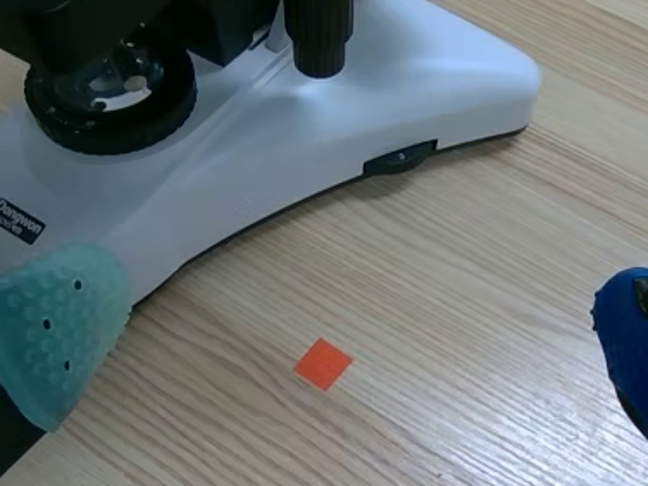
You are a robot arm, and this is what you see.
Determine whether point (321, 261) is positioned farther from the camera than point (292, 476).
yes

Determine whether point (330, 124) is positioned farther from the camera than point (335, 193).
no

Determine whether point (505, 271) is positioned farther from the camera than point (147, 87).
yes

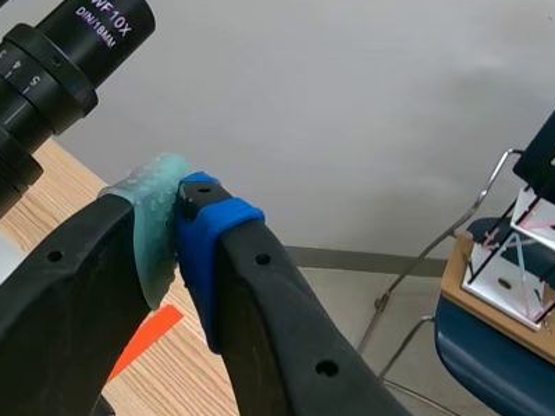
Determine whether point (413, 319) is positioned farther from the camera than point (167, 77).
yes

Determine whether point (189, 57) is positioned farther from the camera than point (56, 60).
yes

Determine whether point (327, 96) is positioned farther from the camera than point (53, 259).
yes

